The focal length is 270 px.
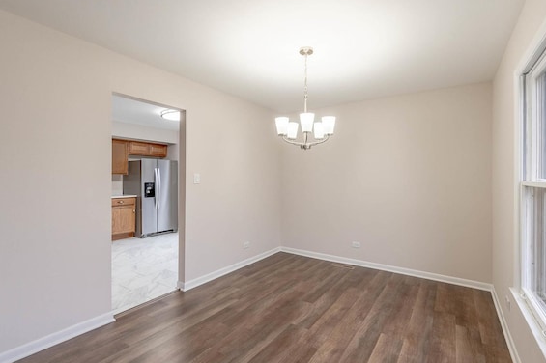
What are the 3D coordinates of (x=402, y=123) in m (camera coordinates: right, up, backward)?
(1.84, 0.84, -3.94)

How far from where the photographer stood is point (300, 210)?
492cm

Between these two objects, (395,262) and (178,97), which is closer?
(178,97)

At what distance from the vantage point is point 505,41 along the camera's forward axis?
2434 millimetres

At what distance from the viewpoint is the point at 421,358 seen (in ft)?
7.00

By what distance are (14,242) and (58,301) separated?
2.00 feet

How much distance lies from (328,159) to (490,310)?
2.69 meters

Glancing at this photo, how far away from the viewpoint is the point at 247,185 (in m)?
4.34

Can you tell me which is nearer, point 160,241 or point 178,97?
point 178,97

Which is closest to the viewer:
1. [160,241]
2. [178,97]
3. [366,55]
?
[366,55]

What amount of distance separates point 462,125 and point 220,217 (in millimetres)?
3377

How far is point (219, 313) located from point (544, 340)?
239cm

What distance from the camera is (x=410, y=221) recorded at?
3.92m

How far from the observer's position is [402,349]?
225 centimetres

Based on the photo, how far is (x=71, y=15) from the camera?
6.51 ft

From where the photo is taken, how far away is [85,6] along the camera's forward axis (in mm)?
1871

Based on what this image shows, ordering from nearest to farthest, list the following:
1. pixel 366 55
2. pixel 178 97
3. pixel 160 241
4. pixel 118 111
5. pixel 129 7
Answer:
pixel 129 7
pixel 366 55
pixel 178 97
pixel 118 111
pixel 160 241

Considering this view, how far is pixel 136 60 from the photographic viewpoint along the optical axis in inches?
108

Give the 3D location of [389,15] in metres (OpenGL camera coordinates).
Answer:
(0.87, 1.24, -2.04)

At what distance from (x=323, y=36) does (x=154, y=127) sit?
5369 millimetres

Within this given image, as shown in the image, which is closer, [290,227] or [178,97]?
[178,97]

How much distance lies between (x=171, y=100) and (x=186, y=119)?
0.95 ft

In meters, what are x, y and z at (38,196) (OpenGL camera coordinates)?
(-1.86, -0.12, -2.10)
